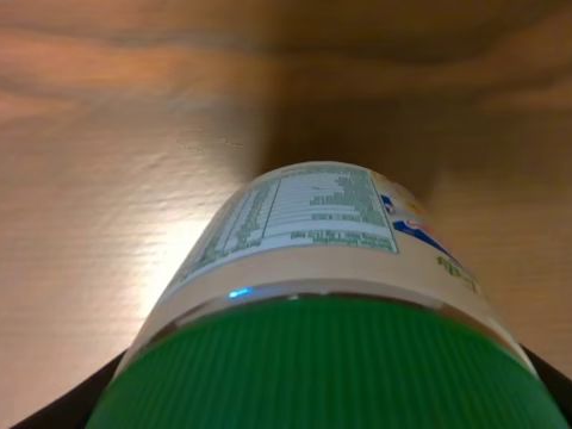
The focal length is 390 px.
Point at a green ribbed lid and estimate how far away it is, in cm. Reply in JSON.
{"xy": [312, 362], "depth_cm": 4.6}
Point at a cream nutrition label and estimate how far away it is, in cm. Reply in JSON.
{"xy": [315, 206], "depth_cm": 7.7}
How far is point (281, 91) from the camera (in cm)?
13.0
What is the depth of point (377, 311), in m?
0.053
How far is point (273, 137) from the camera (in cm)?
13.4
